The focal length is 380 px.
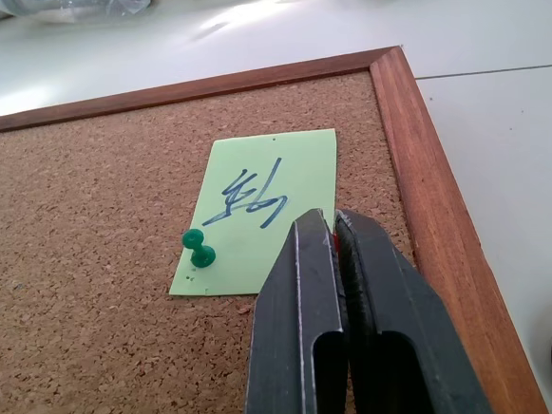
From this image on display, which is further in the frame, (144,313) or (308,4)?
(308,4)

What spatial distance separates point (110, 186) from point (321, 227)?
0.110 m

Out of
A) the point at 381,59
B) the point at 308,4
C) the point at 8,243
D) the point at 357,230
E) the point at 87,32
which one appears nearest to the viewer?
the point at 357,230

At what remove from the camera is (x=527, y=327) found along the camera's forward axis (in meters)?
0.096

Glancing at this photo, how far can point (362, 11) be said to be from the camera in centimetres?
26.7

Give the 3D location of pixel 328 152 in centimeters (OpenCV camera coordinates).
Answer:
(2.1, -2.2, 14.7)

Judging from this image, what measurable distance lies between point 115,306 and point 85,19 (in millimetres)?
392

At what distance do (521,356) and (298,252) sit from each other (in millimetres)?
57

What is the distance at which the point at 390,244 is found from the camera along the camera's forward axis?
0.260 ft

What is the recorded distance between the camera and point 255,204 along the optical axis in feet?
0.443

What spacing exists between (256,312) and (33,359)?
0.281 feet

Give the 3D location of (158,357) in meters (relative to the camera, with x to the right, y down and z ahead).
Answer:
(-0.032, 0.041, 0.102)

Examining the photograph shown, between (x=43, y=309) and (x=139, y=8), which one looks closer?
(x=43, y=309)

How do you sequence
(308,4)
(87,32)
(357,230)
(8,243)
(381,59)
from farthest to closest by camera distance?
(87,32), (308,4), (381,59), (8,243), (357,230)

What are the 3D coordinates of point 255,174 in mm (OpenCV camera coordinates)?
(-8, -13, 147)

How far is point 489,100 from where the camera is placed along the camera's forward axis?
0.167m

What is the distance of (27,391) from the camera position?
4.04 inches

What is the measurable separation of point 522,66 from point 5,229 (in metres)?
0.249

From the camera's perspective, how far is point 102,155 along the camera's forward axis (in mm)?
179

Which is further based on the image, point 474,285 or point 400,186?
point 400,186

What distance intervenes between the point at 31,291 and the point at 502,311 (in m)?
0.144

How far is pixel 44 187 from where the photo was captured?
170 millimetres

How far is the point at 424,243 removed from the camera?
106 mm
